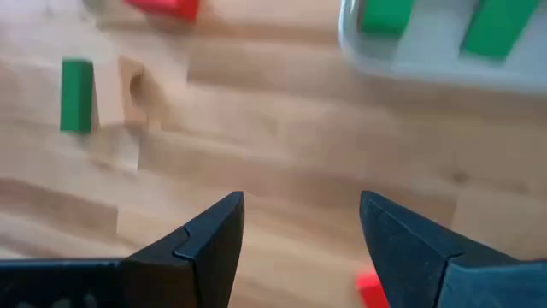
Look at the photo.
<question>Would nudging the green block near (77, 85) leftward in the camera's view give it more room from the red block near (369, 285)? Answer in JSON.</question>
<answer>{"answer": "yes"}</answer>
<question>To bring the green block near (77, 85) horizontally closer to the red block near (369, 285), is moving it rightward in the image the wrong way? Answer in JSON.</question>
<answer>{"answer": "no"}</answer>
